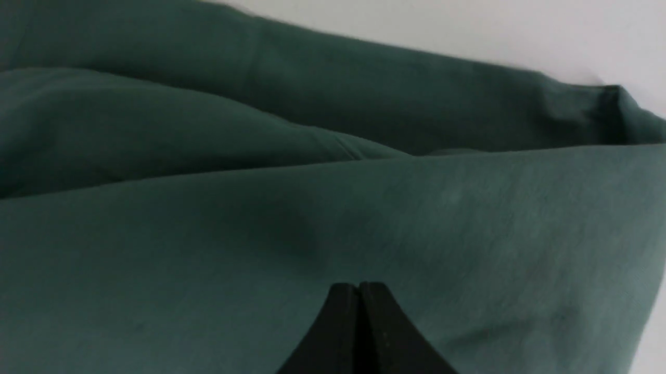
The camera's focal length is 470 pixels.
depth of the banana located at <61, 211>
Not visible
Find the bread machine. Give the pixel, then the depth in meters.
Bread machine not visible
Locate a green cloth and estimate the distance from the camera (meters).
<259, 234>, 0.168 meters
